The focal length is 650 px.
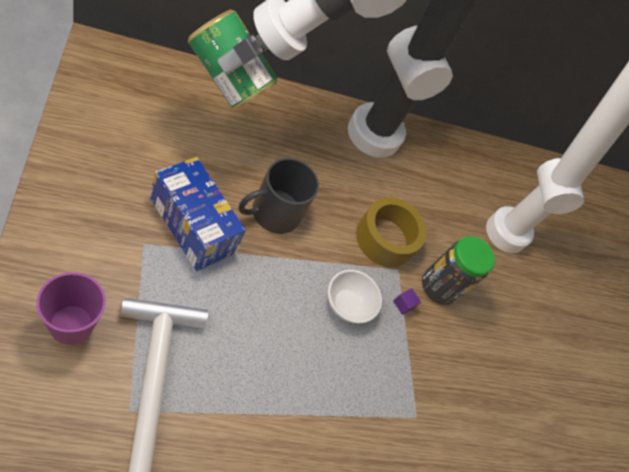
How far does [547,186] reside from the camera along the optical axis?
1.00 meters

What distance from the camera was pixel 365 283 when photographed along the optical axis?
98.6 centimetres

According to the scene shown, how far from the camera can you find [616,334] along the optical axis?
3.680 ft

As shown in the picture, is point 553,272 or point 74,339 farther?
point 553,272

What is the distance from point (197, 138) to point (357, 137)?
274 mm

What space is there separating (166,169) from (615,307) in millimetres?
815

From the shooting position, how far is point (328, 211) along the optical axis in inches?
41.52

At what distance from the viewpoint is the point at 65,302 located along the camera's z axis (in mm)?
835

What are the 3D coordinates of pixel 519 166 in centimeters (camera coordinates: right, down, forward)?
(39.7, -13.5, 124.9)

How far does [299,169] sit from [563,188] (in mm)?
406

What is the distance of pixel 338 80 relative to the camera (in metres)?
1.23

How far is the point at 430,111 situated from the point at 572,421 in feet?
2.07

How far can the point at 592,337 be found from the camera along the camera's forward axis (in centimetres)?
110.2

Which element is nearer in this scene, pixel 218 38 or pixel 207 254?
pixel 218 38

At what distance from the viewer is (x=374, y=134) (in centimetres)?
112.1

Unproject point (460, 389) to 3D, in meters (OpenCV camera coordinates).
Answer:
(0.219, 0.230, 0.973)

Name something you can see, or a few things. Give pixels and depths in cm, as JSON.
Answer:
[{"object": "box", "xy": [197, 213], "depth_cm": 89.4}, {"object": "jar", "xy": [458, 270], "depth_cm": 95.0}, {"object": "hammer", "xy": [155, 367], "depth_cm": 82.3}]

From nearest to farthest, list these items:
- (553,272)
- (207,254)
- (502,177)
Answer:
(207,254) < (553,272) < (502,177)
